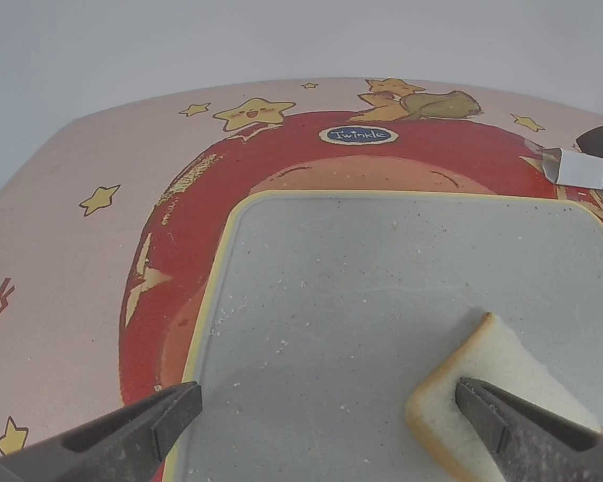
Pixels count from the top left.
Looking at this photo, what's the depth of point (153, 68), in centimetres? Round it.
33 cm
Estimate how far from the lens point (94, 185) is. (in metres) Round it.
0.22 m
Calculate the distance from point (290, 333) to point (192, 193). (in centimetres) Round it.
13 cm
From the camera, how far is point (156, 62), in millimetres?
325 mm
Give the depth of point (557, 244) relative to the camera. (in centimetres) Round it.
13 cm
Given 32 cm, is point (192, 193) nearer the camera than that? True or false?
True
